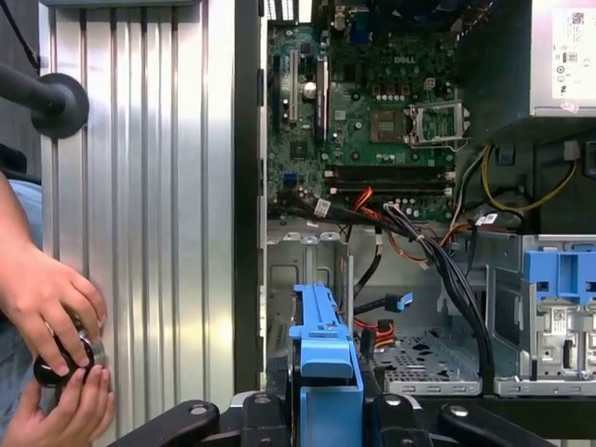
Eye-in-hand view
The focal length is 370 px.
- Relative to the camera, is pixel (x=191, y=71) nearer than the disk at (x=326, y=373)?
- No
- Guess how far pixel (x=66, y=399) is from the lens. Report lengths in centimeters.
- 43.6 cm
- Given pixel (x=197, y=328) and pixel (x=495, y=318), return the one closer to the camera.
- Pixel (x=495, y=318)
